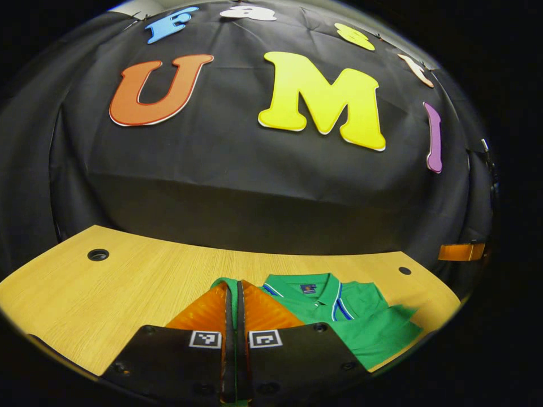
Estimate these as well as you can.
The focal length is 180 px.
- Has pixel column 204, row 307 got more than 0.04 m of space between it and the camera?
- yes
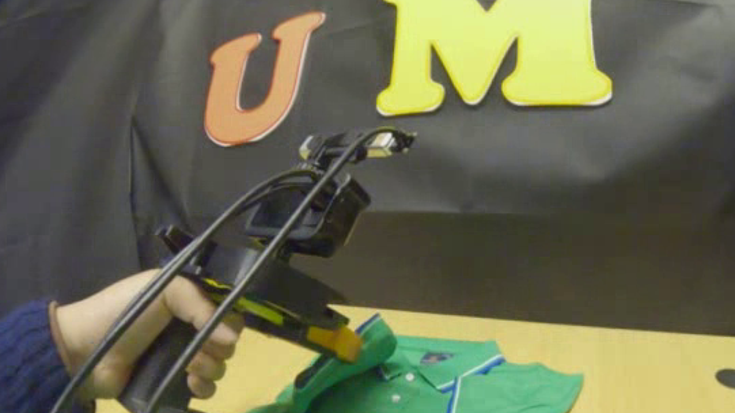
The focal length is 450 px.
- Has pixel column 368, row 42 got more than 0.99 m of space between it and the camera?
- no
